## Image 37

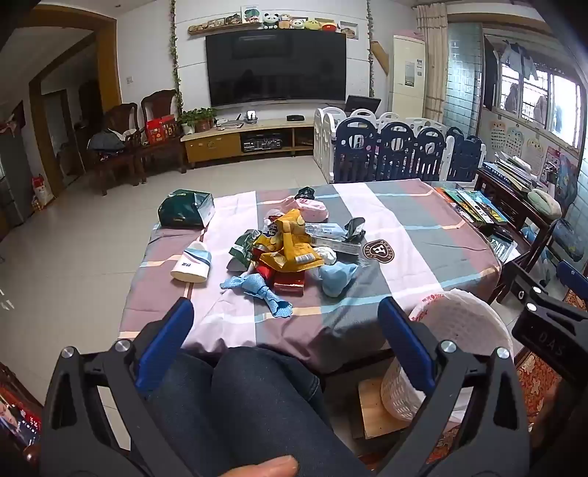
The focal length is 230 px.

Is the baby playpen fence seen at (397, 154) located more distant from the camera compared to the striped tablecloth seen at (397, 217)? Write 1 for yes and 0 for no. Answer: 1
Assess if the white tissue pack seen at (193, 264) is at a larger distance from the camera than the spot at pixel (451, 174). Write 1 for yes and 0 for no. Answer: 0
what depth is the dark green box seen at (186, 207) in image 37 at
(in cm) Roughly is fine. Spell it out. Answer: Fifty-nine centimetres
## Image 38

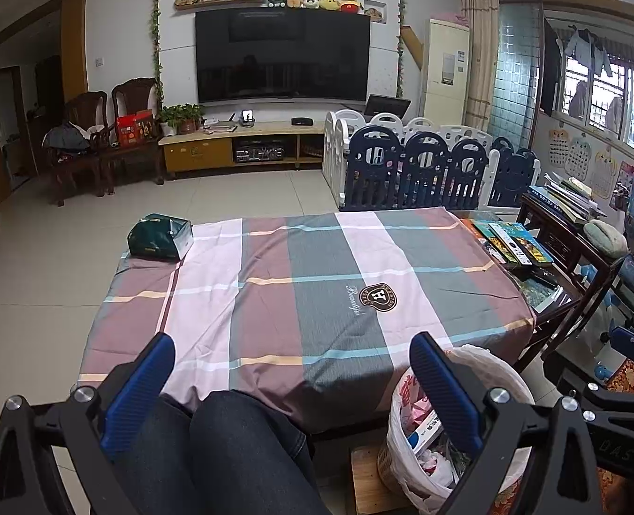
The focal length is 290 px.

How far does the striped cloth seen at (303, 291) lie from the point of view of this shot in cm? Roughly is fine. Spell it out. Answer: Fifty-nine centimetres
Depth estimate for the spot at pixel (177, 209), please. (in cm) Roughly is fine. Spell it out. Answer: One hundred ninety-one centimetres
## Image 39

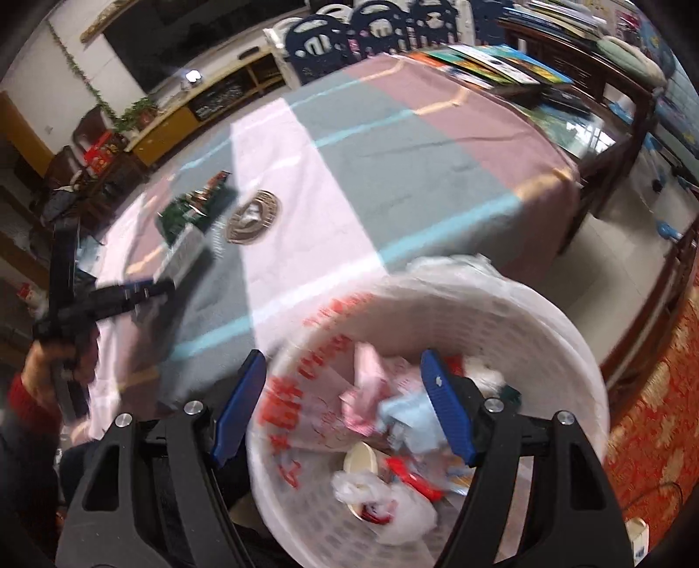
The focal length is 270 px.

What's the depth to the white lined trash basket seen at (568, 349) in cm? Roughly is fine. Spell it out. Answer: Fourteen centimetres
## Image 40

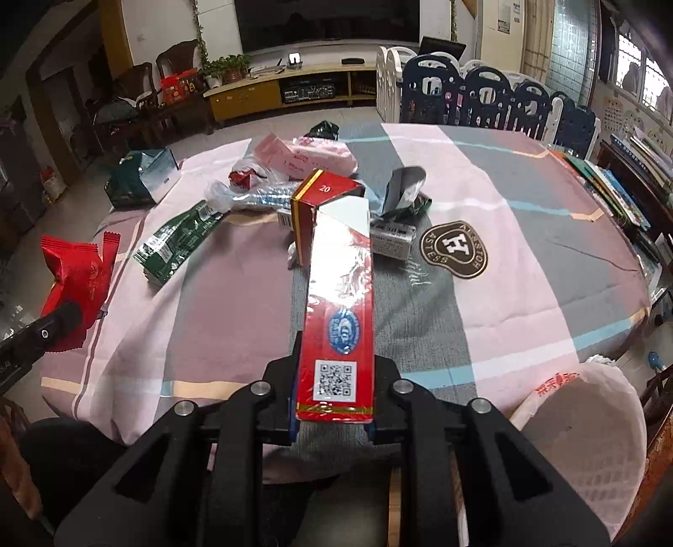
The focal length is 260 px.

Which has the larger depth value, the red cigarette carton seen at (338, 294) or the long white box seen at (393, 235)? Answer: The long white box
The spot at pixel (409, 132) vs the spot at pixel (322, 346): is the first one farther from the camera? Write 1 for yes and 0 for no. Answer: 1
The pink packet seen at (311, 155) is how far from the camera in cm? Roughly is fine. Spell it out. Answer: Thirty-one centimetres
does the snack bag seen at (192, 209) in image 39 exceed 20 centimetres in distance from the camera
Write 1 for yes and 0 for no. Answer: 1
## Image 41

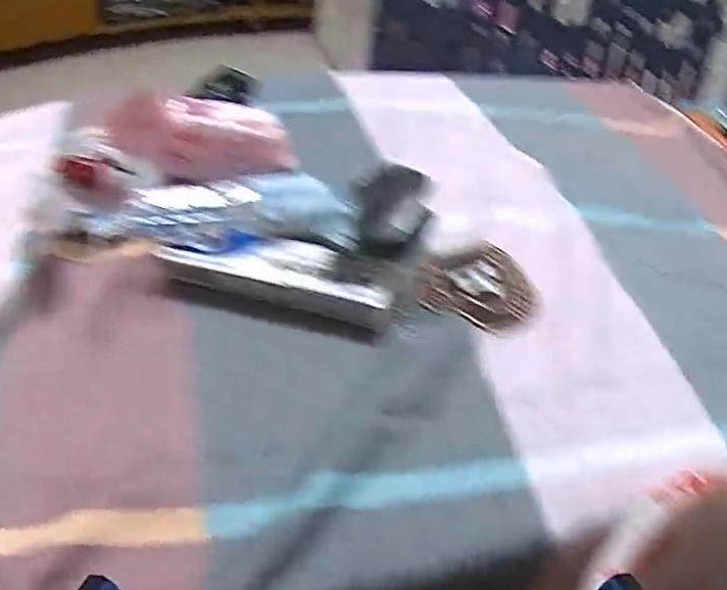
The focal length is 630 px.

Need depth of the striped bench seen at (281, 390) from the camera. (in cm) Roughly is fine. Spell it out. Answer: Thirty centimetres
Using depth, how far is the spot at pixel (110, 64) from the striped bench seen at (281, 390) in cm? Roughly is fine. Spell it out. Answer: Two hundred eight centimetres
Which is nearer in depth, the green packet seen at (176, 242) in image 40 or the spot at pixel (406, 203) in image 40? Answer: The spot at pixel (406, 203) in image 40
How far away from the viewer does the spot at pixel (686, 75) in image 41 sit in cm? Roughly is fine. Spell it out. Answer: One hundred seventy-seven centimetres
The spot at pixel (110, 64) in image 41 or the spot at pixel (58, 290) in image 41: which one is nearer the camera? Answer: The spot at pixel (58, 290) in image 41
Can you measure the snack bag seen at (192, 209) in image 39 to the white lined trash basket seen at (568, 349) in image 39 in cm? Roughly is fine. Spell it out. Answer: Forty-one centimetres
